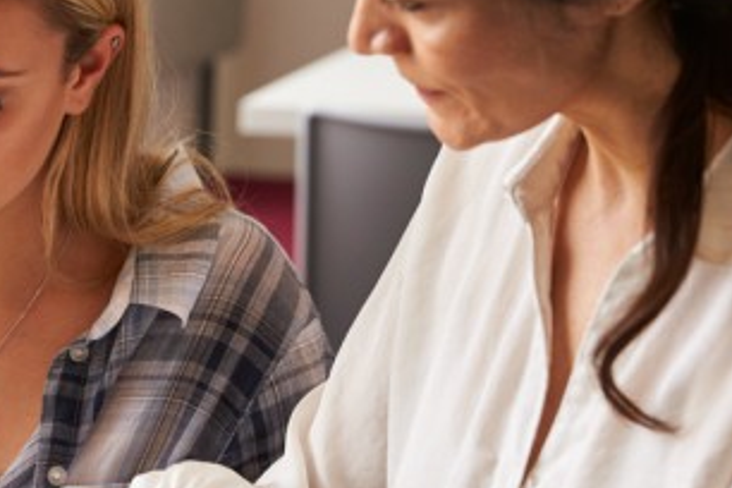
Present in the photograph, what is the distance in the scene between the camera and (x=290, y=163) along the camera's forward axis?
4669 mm

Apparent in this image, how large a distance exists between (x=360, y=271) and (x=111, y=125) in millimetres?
997

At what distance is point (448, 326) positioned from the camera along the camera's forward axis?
1408mm

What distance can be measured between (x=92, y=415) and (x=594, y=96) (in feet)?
1.94

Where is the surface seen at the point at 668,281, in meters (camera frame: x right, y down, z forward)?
(0.16, 0.02, 1.25)

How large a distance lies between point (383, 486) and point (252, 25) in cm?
320

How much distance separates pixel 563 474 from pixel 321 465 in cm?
21

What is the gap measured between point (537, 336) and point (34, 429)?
525 mm

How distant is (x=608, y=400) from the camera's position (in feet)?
4.17

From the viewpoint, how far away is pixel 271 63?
15.1 ft

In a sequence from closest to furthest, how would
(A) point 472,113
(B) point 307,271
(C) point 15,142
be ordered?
1. (A) point 472,113
2. (C) point 15,142
3. (B) point 307,271

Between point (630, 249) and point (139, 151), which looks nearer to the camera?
point (630, 249)

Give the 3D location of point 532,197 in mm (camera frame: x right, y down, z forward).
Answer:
(99, -28, 1397)

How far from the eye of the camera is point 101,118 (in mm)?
1755

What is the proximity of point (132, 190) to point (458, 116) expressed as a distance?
1.92ft

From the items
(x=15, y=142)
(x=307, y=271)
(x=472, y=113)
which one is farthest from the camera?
(x=307, y=271)

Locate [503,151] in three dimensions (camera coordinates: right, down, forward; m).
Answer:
(0.09, -0.06, 1.45)

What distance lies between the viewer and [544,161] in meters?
1.41

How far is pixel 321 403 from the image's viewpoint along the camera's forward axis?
4.84 ft

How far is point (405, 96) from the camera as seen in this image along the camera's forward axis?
307 cm

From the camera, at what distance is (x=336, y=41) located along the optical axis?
4542mm

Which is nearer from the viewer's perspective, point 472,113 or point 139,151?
point 472,113
